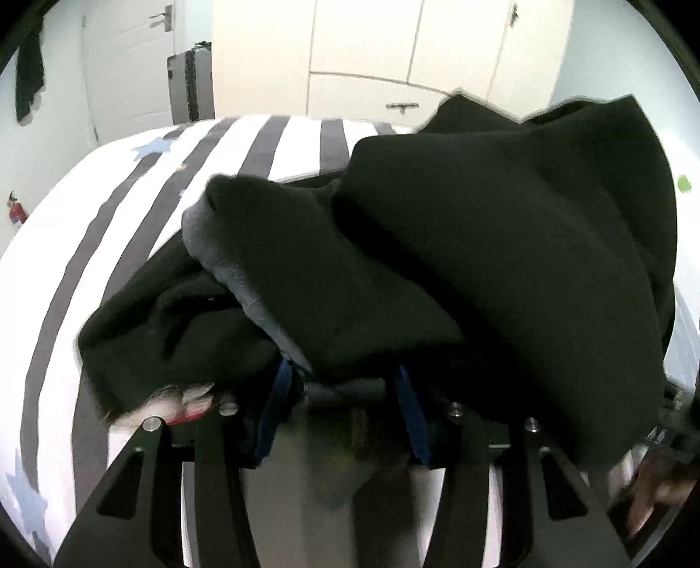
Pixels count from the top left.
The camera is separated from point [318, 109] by 1.03 meters.
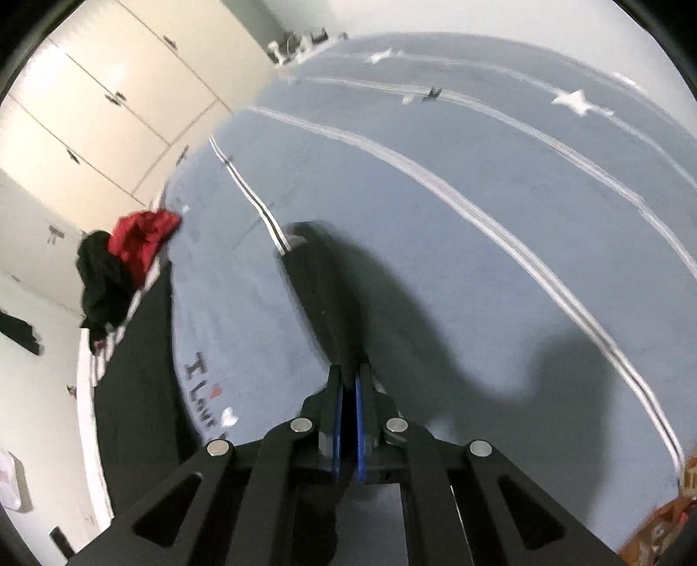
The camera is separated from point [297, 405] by 0.23 meters.
